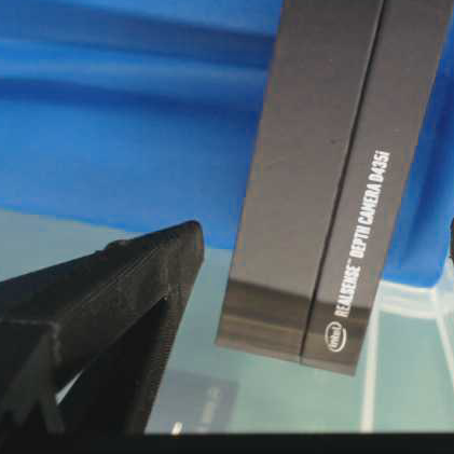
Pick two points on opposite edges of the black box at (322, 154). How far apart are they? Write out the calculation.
True span ≈ 5.1 cm
Endpoints: (257, 139), (409, 174)
Apparent span = √((409 − 257)² + (174 − 139)²) = 156 px
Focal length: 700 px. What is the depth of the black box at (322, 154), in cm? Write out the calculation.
Depth = focal length × true span / apparent span = 700 × 5.1 / 156 = 22.9 cm
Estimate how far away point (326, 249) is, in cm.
23.9
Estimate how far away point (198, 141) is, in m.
0.326
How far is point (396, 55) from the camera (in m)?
0.220
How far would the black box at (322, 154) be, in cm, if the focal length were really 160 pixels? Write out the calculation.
Depth = focal length × true span / apparent span = 160 × 5.1 / 156 = 5.2 cm
